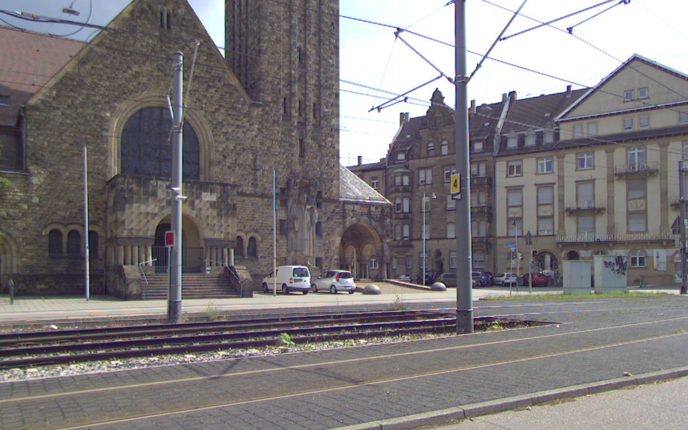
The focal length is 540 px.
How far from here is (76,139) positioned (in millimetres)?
32679

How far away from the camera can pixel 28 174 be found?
30985 millimetres

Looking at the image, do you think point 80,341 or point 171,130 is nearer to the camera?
point 80,341

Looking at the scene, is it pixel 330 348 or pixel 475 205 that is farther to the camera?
pixel 475 205

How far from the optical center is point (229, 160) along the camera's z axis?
3837 centimetres

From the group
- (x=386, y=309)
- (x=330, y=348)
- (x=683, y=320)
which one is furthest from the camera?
(x=386, y=309)

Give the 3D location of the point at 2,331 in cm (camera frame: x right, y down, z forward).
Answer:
(-791, 257, 1191)

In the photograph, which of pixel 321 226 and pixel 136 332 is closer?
pixel 136 332

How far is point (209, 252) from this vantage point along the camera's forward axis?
110 ft

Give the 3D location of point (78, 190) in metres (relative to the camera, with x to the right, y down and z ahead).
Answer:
(-16.32, -1.48, 32.45)

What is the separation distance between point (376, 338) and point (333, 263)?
31.7 metres

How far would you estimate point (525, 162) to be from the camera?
67217 millimetres

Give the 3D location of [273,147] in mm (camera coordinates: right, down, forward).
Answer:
(-5277, -4818, 40365)

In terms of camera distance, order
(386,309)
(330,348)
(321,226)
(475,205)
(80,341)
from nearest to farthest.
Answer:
1. (330,348)
2. (80,341)
3. (386,309)
4. (321,226)
5. (475,205)

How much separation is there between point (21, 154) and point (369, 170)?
5239 centimetres

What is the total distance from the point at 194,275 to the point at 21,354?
2284cm

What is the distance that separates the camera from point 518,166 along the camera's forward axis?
67651 millimetres

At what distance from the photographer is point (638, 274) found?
60.0 m

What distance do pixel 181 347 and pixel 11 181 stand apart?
26706 millimetres

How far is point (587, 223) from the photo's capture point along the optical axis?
63270 mm

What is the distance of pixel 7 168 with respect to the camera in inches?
1193

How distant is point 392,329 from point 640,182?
57912 millimetres

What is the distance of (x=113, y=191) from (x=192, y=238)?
21.8 feet
